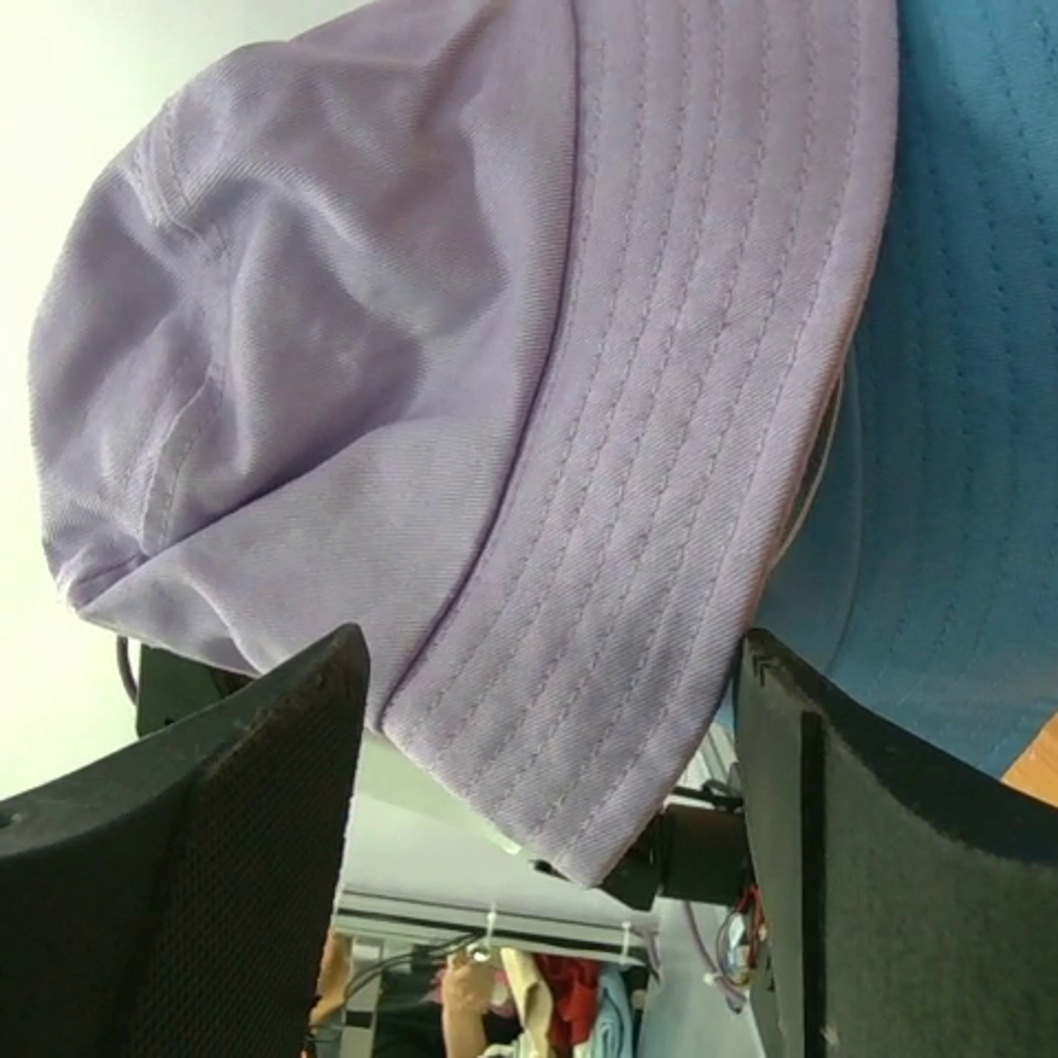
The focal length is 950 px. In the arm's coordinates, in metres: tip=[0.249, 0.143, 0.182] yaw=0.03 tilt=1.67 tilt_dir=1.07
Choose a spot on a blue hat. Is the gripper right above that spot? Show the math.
Blue hat: at (1010, 400)
Going straight down, the gripper lands: right of the picture
Error right in the picture ≈ 0.050 m (as if seen from straight overhead; perspective puts the point's pixel left of the landing spot)
Error up in the picture ≈ 0.011 m
Picture right, in the arm's axes = (cos(yaw), sin(yaw)) = (cos(0.03), sin(0.03)) = (1.000, 0.030)
Picture up, in the arm's axes = (-sin(yaw), cos(yaw)) = (-0.030, 1.000)
Move = error right * picture right + error up * picture up = 0.050 * (1.000, 0.030) + 0.011 * (-0.030, 1.000) = (0.050, 0.012) m
New position = tip + move = (0.249, 0.143) + (0.050, 0.012) = (0.299, 0.155) m
Distance to move = sqrt(0.050^2 + 0.012^2) = 0.051 m
Lined up (within 0.02 m)? 0.051 >= 0.02, so no
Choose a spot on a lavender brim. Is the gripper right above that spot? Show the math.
Lavender brim: at (635, 508)
Going straight down, the gripper lands: right of the picture
Error right in the picture ≈ 0.025 m (as if seen from straight overhead; perspective puts the point's pixel left of the landing spot)
Error up in the picture ≈ 0.002 m
Picture right, in the arm's axes = (cos(yaw), sin(yaw)) = (cos(0.03), sin(0.03)) = (1.000, 0.030)
Picture up, in the arm's axes = (-sin(yaw), cos(yaw)) = (-0.030, 1.000)
Move = error right * picture right + error up * picture up = 0.025 * (1.000, 0.030) + 0.002 * (-0.030, 1.000) = (0.025, 0.003) m
New position = tip + move = (0.249, 0.143) + (0.025, 0.003) = (0.274, 0.146) m
Distance to move = sqrt(0.025^2 + 0.003^2) = 0.025 m
Lined up (within 0.02 m)? 0.025 >= 0.02, so no
